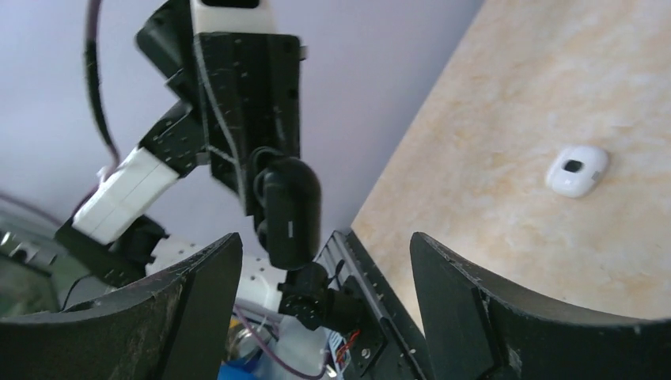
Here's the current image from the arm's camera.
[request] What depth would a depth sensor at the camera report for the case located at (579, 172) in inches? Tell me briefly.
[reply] Around 12.6 inches.
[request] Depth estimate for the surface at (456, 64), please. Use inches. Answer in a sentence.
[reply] It's roughly 27.6 inches from the lens.
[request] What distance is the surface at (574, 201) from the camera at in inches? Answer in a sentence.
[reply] That's 13.2 inches.
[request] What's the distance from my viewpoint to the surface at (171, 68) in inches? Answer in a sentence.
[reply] The camera is 12.1 inches from the surface at (171, 68).
